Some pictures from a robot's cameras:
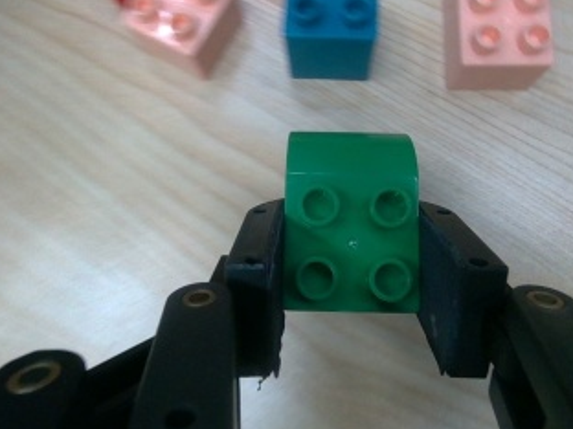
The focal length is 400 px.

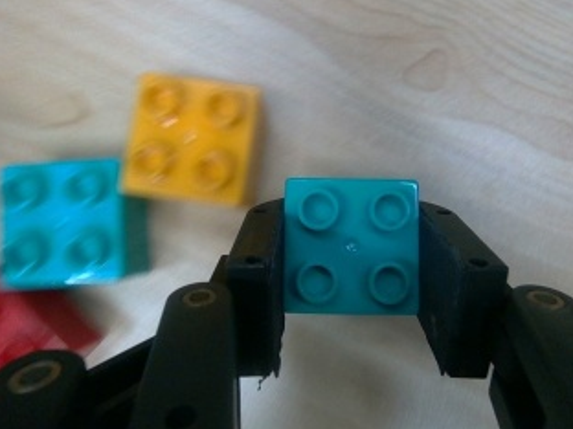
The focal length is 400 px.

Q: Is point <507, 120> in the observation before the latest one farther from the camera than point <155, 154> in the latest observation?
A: yes
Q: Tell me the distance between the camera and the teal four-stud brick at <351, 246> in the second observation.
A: 0.09 m
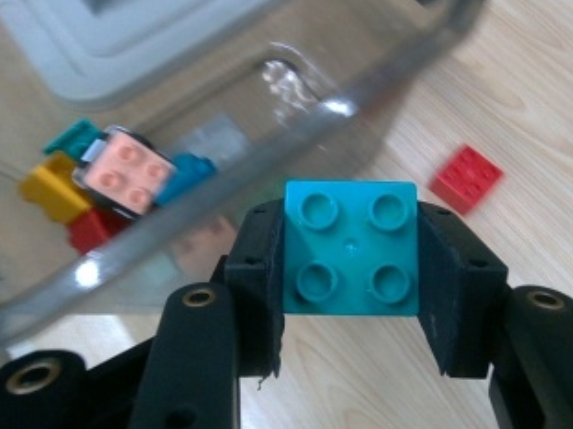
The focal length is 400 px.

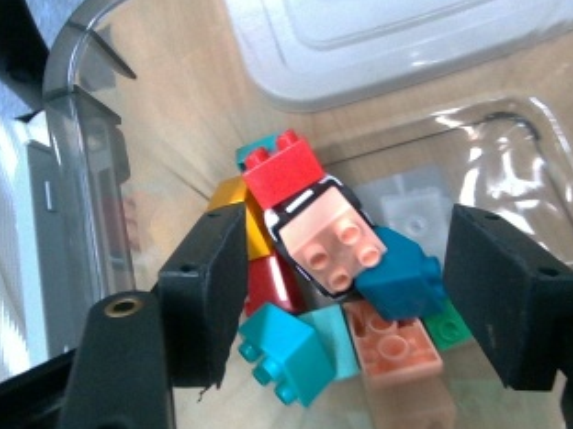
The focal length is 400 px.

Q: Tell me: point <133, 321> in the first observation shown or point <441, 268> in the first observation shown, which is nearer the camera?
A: point <441, 268> in the first observation shown
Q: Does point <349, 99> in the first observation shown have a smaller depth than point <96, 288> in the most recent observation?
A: no
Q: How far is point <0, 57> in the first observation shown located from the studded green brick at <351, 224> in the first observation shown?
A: 0.17 m
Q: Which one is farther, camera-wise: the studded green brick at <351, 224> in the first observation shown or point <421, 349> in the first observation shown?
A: point <421, 349> in the first observation shown
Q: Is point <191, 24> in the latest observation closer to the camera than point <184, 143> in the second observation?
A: no
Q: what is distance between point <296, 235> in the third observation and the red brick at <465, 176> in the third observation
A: 0.18 m
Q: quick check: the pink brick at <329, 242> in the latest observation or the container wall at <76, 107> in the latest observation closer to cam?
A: the container wall
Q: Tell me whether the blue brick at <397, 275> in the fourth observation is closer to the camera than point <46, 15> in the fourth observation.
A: yes
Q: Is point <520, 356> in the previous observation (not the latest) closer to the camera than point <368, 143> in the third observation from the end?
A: yes
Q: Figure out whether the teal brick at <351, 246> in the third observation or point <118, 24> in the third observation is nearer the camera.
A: the teal brick at <351, 246> in the third observation
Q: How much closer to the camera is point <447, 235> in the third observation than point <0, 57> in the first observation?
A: 0.09 m
